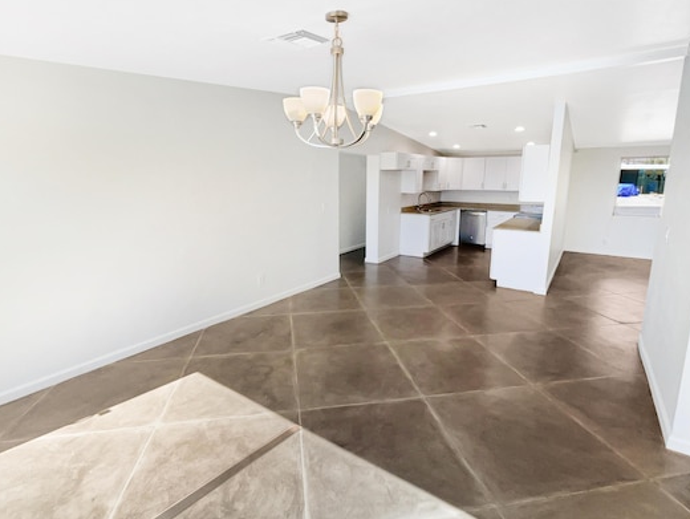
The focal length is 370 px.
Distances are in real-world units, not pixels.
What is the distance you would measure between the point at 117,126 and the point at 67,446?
2.27 metres

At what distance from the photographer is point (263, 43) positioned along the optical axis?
245cm

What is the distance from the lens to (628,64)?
9.39 ft

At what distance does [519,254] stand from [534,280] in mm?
407

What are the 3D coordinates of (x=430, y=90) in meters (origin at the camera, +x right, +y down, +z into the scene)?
(0.94, -1.85, 3.94)

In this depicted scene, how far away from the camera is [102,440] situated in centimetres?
228

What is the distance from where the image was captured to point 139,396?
2.71 meters

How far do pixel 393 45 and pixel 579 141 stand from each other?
5.53 m

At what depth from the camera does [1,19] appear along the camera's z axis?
6.18 ft

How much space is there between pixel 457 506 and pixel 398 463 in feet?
1.20

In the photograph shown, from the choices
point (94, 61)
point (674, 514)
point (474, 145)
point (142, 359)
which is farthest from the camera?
point (474, 145)

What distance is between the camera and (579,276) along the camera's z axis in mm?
5856

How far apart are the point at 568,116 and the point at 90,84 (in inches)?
206

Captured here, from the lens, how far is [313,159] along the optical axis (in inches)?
186

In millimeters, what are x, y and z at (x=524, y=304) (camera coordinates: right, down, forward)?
(2243, 552, 4587)

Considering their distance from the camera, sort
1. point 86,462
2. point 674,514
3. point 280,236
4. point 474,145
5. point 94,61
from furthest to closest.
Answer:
point 474,145 > point 280,236 > point 94,61 > point 86,462 > point 674,514

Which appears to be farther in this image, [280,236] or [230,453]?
[280,236]

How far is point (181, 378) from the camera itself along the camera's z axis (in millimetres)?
2937

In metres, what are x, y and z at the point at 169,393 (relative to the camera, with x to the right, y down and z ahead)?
(-1.30, 0.98, 2.74)

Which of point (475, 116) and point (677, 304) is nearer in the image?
point (677, 304)

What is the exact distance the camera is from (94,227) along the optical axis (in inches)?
113

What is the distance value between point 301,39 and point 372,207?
4.14 meters

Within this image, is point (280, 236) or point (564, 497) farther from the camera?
point (280, 236)
